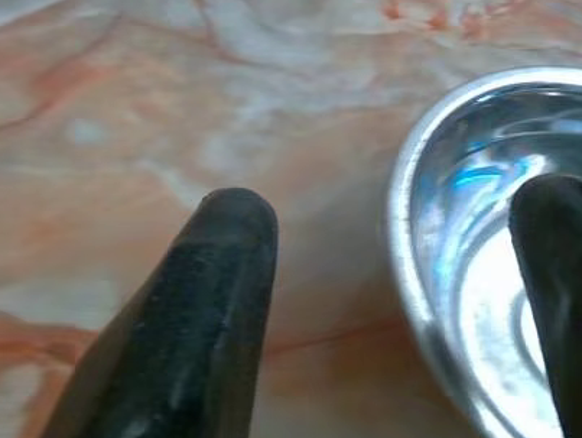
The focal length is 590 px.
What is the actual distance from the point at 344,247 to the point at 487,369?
5.8 centimetres

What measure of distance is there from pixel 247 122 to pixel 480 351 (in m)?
0.12

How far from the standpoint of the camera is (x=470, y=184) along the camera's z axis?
6.67 inches

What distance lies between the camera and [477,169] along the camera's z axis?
0.558ft

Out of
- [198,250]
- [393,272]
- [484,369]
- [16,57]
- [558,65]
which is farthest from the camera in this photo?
[558,65]

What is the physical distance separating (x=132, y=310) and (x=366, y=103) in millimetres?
183

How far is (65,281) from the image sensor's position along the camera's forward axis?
175 mm

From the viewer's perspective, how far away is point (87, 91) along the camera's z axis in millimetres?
225

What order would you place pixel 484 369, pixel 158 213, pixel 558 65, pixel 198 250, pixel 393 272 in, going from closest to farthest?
pixel 198 250
pixel 393 272
pixel 484 369
pixel 158 213
pixel 558 65

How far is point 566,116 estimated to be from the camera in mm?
172

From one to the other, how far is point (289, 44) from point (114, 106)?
0.08 m

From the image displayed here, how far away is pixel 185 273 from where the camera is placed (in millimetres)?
72

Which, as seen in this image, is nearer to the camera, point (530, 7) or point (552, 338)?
point (552, 338)

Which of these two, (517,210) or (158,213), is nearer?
(517,210)

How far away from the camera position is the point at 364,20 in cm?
27.3

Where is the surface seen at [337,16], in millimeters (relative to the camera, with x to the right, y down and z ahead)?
(22, -97, 274)

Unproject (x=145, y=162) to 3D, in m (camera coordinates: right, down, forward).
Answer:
(-0.049, -0.020, 0.206)

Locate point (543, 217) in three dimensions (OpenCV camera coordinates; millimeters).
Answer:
(40, 0, 90)

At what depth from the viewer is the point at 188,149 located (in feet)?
0.69

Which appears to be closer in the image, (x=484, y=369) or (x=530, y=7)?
(x=484, y=369)

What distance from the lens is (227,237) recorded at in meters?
0.08

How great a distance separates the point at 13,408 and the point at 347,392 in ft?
0.27

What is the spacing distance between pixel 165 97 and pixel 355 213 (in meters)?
0.09
